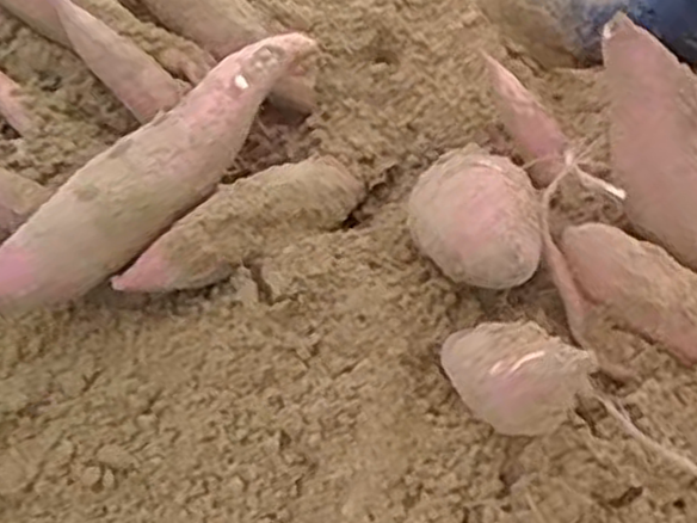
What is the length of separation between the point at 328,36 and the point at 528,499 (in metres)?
0.428

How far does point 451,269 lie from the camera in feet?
1.753

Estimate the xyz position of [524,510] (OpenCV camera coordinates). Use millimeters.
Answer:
(98, 138, 503)

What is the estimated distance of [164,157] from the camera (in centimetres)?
62.3

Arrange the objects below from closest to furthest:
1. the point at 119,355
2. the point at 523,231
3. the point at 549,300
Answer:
the point at 523,231
the point at 549,300
the point at 119,355

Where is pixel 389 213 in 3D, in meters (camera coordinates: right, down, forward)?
(0.032, -0.037, 0.706)

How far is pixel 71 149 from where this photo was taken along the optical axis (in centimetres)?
69.7

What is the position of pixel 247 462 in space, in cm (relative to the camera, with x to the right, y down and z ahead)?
(-6.2, 12.4, 56.2)

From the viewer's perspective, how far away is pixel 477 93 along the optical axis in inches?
28.70

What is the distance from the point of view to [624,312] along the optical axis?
1.761ft

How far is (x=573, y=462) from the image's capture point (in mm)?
501

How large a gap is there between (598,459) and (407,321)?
0.146m

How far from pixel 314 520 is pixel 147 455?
0.127 meters

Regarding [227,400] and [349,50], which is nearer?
[227,400]

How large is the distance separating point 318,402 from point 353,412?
0.076 ft

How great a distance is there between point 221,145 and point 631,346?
1.014ft

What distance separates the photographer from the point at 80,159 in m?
0.698

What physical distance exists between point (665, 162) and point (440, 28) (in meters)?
0.258

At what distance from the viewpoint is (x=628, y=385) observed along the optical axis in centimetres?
54.5

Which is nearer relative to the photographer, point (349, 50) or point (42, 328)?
point (42, 328)

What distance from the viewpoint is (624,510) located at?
507 millimetres

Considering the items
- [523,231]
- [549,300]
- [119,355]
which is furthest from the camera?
[119,355]

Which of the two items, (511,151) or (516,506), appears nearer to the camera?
(516,506)
